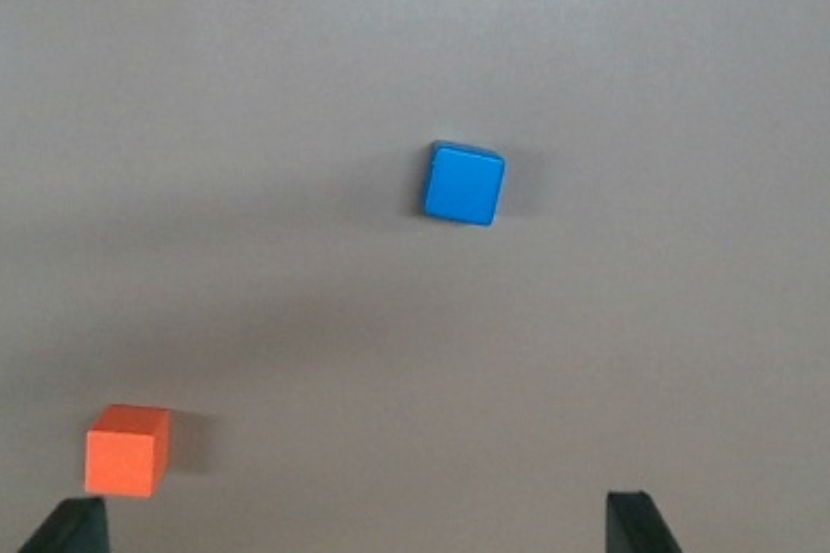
(1) Estimate the camera's range to the blue block @ (464, 175). I need it in centimeters. Return JSON.
Solution: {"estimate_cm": 59.7}
(2) How should I move — left/right, up/down — so the gripper aims at the blue block @ (464, 175) (centimeters)? Return JSON. Use signs: + is right and down.
Solution: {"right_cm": 5.0, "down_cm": -2.6}
